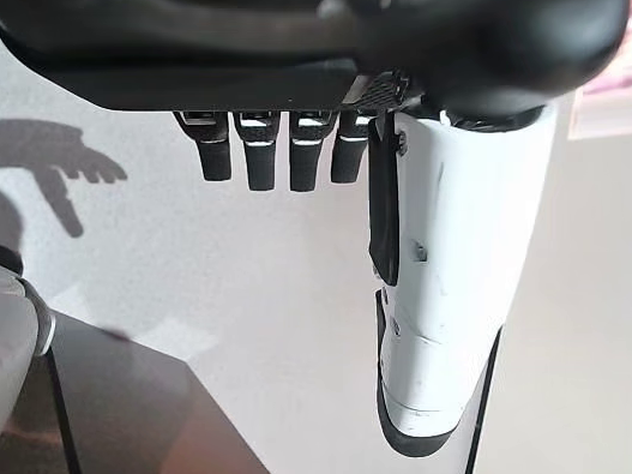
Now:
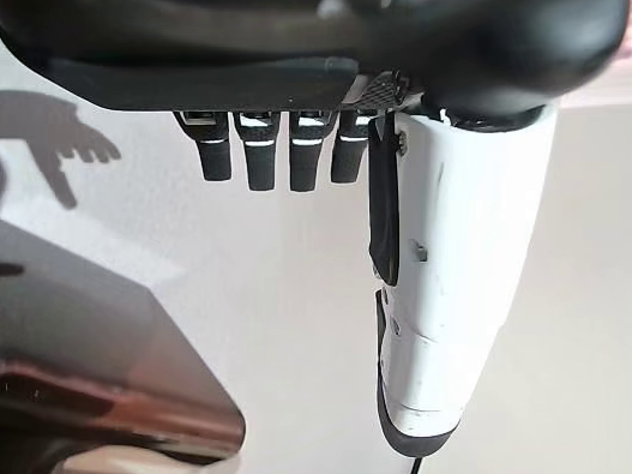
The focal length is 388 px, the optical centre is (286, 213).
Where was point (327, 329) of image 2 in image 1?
[359, 386]
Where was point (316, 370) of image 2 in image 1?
[350, 430]
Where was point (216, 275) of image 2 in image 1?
[249, 342]
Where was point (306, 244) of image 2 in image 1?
[334, 301]
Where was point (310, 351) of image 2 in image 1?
[343, 411]
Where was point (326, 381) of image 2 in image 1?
[361, 441]
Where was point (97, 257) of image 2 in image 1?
[137, 335]
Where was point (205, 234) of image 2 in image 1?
[238, 302]
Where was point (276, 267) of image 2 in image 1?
[306, 327]
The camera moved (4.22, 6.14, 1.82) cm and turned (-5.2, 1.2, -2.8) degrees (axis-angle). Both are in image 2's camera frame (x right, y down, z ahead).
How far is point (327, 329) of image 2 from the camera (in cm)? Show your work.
Match in image 1: (359, 386)
Lens distortion: small
Corrected for the turn = (359, 386) rotated by (5.2, -1.2, 2.8) degrees = (341, 348)
Shift in y = 348 − 329 = 19 px
Pixels from centre = 348 − 213 = 135 px
Depth = (focal length × move down − pixels from centre × move ahead) / shift = (388 × 6.14 − 135 × 1.82) / 19 = (2382.32 − 245.7) / 19 = 2136.62 / 19 = 112.5 cm
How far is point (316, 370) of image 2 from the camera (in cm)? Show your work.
Match in image 1: (350, 430)
Lens distortion: small
Corrected for the turn = (350, 430) rotated by (5.2, -1.2, 2.8) degrees = (330, 388)
Shift in y = 388 − 370 = 18 px
Pixels from centre = 388 − 213 = 175 px
Depth = (focal length × move down − pixels from centre × move ahead) / shift = (388 × 6.14 − 175 × 1.82) / 18 = (2382.32 − 318.5) / 18 = 2063.82 / 18 = 114.7 cm
